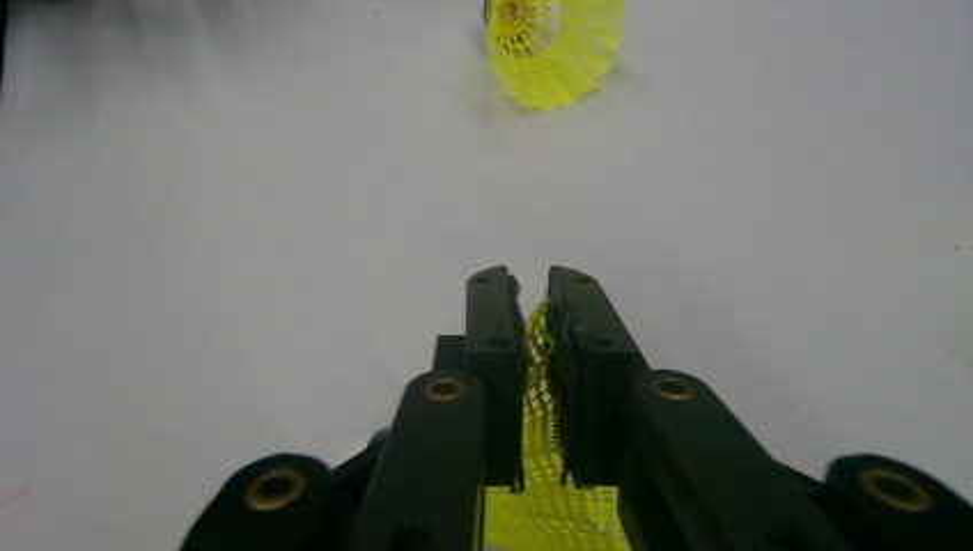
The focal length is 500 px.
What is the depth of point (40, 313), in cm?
18.9
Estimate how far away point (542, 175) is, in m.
0.211
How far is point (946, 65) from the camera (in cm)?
23.4
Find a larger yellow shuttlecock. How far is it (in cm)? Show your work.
Pixel: (551, 37)
Edge pixels: (489, 55), (613, 55)
Apparent size = 613 - 489 = 124 px
Real size ≈ 5.8 cm
Depth = focal length × real size / apparent size = 500 × 5.8 / 124 = 23.4 cm
